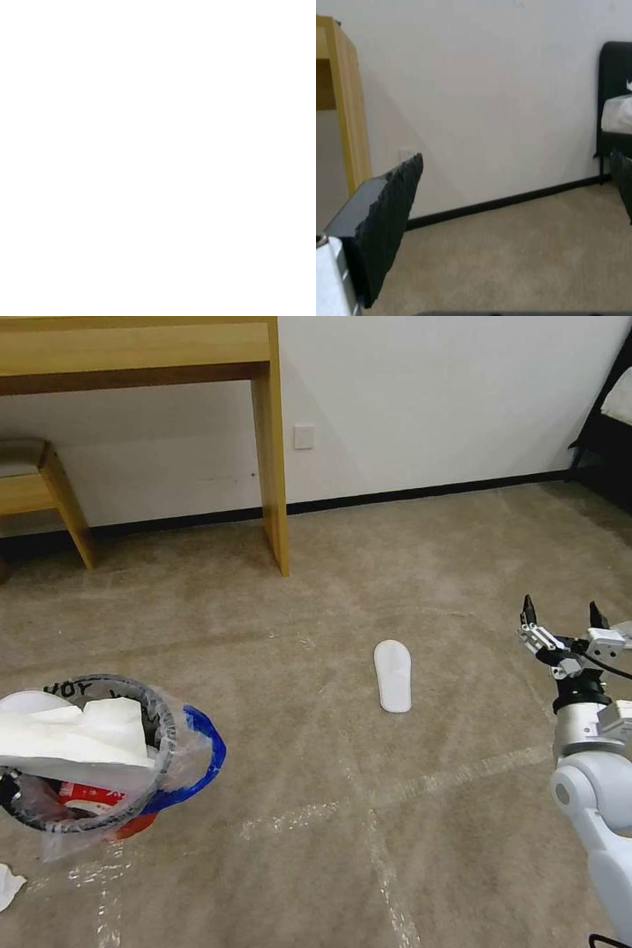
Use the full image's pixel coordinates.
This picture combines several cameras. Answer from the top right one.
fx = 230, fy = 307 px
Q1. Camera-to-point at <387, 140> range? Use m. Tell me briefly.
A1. Roughly 1.37 metres.

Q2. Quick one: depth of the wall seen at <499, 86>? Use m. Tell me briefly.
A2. 1.52 metres from the camera.

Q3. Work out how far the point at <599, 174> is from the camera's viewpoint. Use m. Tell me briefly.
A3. Maybe 1.80 metres.

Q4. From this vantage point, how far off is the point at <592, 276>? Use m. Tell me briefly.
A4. The depth is 0.88 metres.

